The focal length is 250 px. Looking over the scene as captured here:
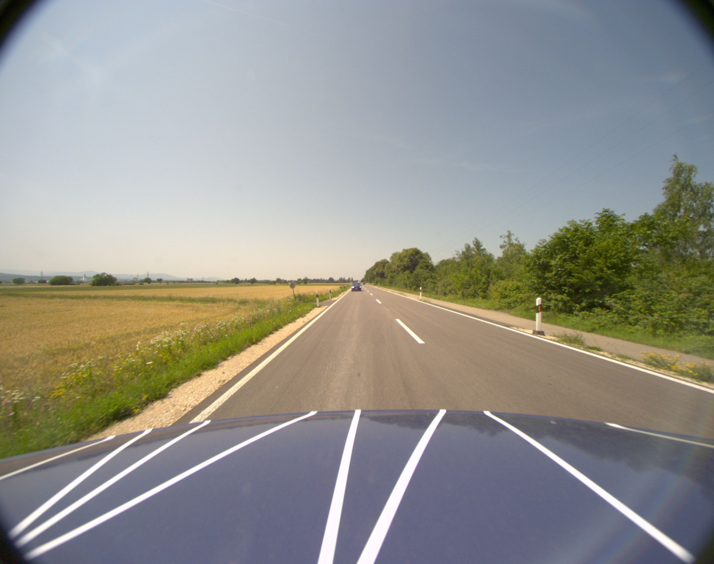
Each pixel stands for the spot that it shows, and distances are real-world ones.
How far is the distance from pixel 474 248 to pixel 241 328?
2798 inches

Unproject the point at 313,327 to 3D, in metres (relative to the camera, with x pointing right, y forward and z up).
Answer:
(-1.72, 9.58, -1.64)

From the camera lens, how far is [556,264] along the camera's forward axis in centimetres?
1173

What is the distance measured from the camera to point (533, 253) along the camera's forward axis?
1263 cm

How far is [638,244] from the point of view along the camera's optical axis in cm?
1018

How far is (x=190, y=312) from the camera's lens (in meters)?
15.6

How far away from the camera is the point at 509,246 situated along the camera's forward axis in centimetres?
5857

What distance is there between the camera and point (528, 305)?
14352 millimetres

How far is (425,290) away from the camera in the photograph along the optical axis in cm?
3615

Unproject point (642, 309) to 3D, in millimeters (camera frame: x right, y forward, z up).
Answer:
(10036, 8857, -855)

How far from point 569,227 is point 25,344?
72.2 ft

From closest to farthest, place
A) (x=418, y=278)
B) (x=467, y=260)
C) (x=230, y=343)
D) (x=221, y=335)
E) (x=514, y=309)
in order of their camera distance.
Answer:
1. (x=230, y=343)
2. (x=221, y=335)
3. (x=514, y=309)
4. (x=418, y=278)
5. (x=467, y=260)

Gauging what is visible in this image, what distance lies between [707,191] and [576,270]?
29.3 metres

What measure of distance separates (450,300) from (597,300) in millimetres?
12832

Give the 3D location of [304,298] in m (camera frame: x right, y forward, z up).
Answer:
(-5.01, 23.31, -1.23)

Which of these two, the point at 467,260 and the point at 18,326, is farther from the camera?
the point at 467,260

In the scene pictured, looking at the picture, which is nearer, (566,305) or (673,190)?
(566,305)

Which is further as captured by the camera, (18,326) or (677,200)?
(677,200)

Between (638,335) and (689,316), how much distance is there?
1.28 m

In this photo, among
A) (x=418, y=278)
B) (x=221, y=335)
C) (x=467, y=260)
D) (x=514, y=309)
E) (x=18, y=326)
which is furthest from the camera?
(x=467, y=260)

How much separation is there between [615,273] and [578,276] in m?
1.12

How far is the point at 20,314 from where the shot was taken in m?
14.1

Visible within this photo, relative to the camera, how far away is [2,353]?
22.0ft
